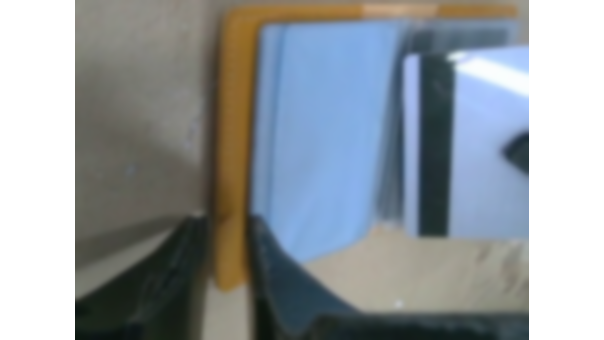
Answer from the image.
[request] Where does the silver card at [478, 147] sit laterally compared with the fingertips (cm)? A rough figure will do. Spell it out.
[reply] Right ten centimetres.
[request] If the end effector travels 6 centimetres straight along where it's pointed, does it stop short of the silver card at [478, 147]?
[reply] No.
